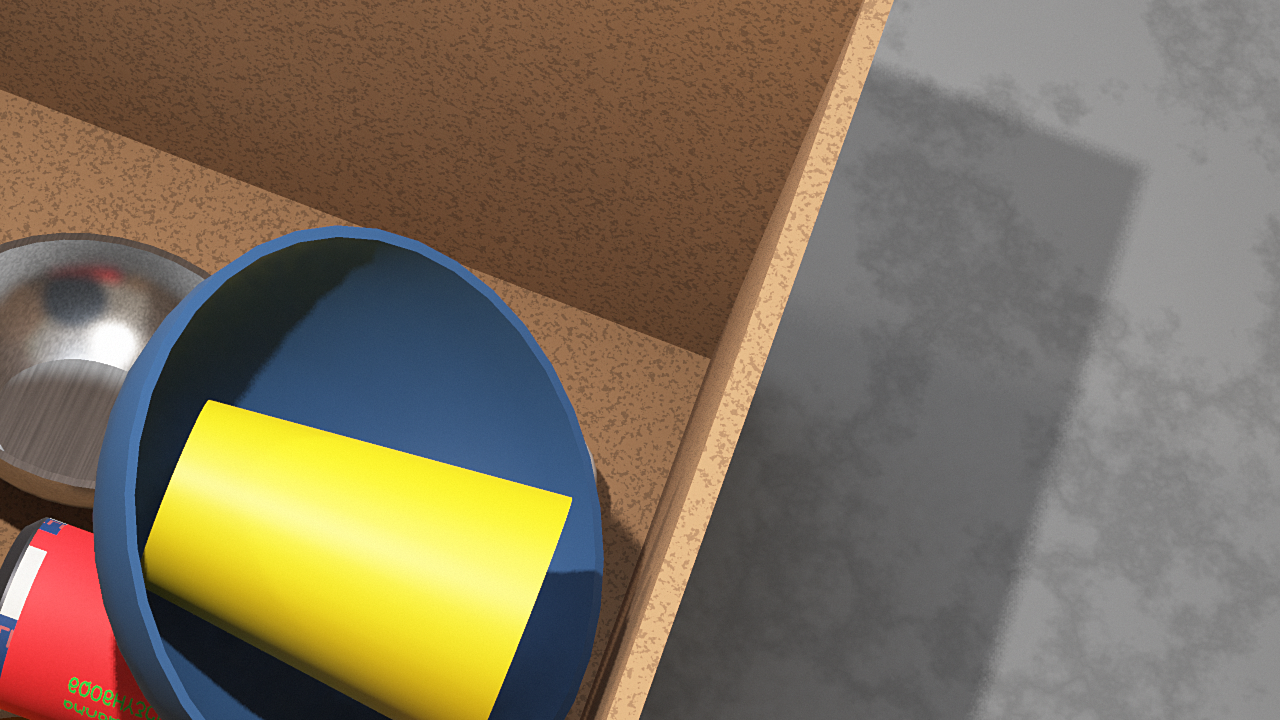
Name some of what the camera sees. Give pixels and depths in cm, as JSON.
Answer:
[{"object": "cup", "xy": [354, 560], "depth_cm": 108.4}]

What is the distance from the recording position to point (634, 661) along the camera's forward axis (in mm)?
1055

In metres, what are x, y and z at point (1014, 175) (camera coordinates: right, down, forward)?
(0.121, -0.059, 1.413)

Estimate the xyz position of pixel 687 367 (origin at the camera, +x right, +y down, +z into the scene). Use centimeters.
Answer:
(1.5, 0.2, 135.1)

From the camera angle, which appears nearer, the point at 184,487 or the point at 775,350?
the point at 184,487

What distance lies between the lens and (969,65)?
1.430 meters

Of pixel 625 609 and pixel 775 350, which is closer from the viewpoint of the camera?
pixel 625 609

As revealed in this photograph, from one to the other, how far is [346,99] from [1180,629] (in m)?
0.302

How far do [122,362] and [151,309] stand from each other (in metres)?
0.018

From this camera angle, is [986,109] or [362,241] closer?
[362,241]

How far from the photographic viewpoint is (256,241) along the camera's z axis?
4.407ft

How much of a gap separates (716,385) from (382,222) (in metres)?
0.197

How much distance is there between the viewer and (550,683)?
1.159 meters

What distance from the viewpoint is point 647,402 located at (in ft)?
4.404

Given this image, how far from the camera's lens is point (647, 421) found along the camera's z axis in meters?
1.339

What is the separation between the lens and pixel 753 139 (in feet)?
4.104

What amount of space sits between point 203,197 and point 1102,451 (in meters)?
0.290

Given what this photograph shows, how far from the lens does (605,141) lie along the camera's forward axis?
1275 millimetres
